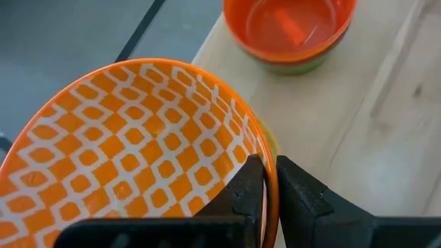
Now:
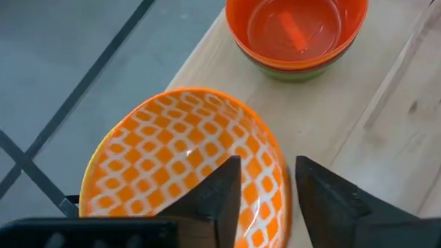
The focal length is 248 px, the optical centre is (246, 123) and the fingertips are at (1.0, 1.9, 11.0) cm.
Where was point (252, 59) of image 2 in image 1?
[252, 56]
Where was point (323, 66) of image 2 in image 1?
[320, 56]
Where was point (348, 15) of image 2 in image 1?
[340, 4]
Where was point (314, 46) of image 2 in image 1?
[311, 39]
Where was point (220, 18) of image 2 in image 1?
[219, 21]
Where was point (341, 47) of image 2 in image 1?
[336, 35]
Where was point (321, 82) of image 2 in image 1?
[321, 73]
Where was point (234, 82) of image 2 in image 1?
[237, 80]
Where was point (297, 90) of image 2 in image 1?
[298, 82]
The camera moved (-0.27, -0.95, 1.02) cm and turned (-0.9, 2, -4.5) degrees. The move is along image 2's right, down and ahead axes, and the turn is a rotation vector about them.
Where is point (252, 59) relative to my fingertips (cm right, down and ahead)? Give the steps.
Same point in image 1: (252, 56)
Lens distortion: small
Corrected for the turn = (252, 56) rotated by (0.9, -2, 4.5) degrees = (249, 52)
Shift in y = 52 − 59 = -7 px, too small to triangulate
Estimated depth ≈ 22.2 cm
Right of the camera = (x − centre x) × depth ÷ focal length = (252 − 246) × 22.2 ÷ 248 = 0.5 cm
Down from the camera = (y − centre y) × depth ÷ focal length = (59 − 123) × 22.2 ÷ 248 = -5.7 cm
From the fingertips = (right, down, depth) − fingertips = (0.5, -5.7, 22.2) − (1.0, 1.9, 11.0) = (-0.5, -7.6, 11.2) cm
Between the fingers? no
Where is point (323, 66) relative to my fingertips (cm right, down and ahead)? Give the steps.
Same point in image 1: (320, 56)
Lens distortion: small
Corrected for the turn = (320, 56) rotated by (0.9, -2, 4.5) degrees = (316, 58)
Shift in y = 58 − 66 = -8 px, too small to triangulate
Estimated depth ≈ 21.9 cm
Right of the camera = (x − centre x) × depth ÷ focal length = (323 − 246) × 21.9 ÷ 248 = 6.8 cm
Down from the camera = (y − centre y) × depth ÷ focal length = (66 − 123) × 21.9 ÷ 248 = -5.0 cm
From the fingertips = (right, down, depth) − fingertips = (6.8, -5.0, 21.9) − (1.0, 1.9, 11.0) = (5.8, -6.9, 10.9) cm
Between the fingers? no
